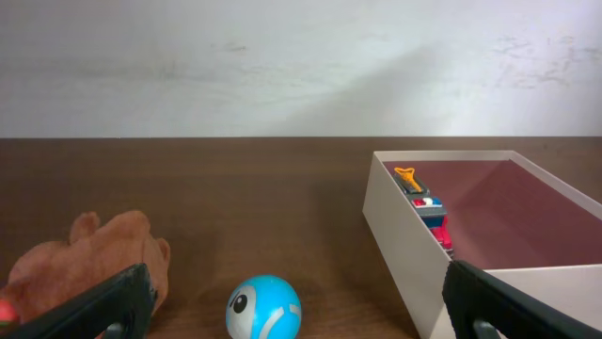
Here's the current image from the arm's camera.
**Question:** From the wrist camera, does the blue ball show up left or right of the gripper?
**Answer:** left

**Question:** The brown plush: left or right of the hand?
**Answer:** left

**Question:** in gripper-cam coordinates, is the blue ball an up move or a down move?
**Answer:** down

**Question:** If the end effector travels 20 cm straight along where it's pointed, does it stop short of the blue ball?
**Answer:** No

